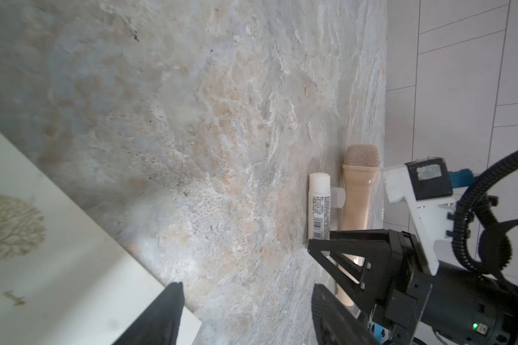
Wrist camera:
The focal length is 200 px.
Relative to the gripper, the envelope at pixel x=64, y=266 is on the left.
